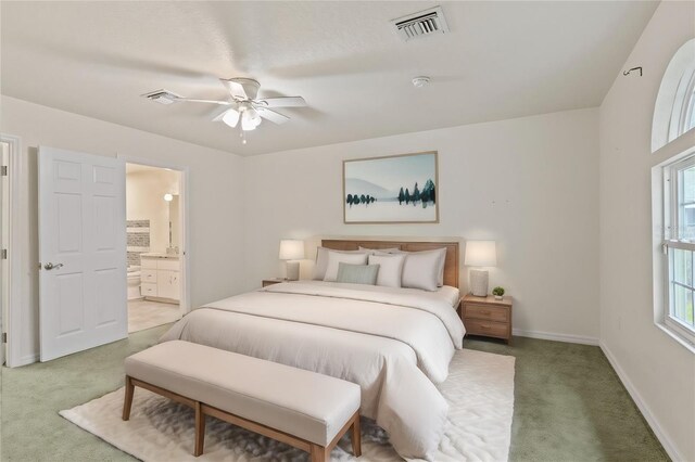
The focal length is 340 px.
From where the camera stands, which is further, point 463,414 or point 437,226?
point 437,226

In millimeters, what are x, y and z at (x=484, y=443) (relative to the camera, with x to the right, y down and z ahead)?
(802, 1239, 1984)

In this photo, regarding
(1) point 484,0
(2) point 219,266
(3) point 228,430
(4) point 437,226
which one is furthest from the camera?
(2) point 219,266

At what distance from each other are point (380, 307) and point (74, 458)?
2.13m

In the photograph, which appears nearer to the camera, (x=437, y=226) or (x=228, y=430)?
(x=228, y=430)

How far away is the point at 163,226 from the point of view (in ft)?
20.8

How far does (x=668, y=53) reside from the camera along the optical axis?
72.1 inches

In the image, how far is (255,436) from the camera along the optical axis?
2074 millimetres

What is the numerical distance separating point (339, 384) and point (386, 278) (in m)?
2.06

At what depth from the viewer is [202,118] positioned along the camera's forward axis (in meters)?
3.72

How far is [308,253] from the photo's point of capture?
5.14m

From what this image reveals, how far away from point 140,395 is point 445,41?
3330 millimetres

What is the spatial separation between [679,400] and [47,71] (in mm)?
4573

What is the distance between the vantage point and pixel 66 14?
6.29ft

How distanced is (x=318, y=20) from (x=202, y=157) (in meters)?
3.56

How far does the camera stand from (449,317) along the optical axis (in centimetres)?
294

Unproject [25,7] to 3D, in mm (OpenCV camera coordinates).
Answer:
(-1745, -1216, 1843)

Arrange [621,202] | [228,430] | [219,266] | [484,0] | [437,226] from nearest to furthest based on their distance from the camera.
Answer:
[484,0] → [228,430] → [621,202] → [437,226] → [219,266]

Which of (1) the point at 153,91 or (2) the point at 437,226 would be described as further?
(2) the point at 437,226

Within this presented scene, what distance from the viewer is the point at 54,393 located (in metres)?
2.64

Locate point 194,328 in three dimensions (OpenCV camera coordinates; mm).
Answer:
(-1209, 770, 2693)

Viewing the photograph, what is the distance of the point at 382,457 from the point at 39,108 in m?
4.25

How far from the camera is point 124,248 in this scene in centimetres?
397
